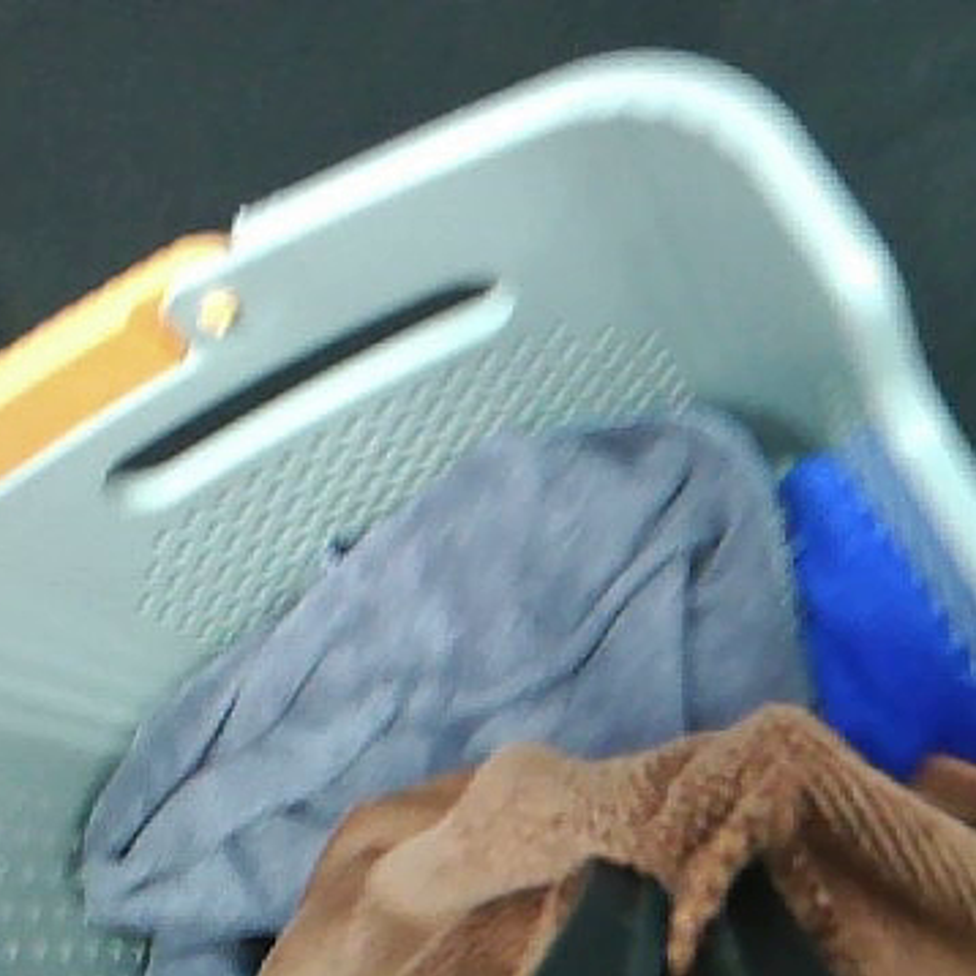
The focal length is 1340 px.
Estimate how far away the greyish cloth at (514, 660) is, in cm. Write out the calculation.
True size ≈ 22.7 cm
Edges: (133, 934), (769, 478)
Size in the image = √((769 − 133)² + (934 − 478)²) = 783 px
Depth = focal length × true size ÷ size in the image = 1340 × 22.7 ÷ 783 = 38.8 cm
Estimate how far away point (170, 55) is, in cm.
56.7
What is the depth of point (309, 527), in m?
0.407
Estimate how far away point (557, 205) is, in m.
0.324
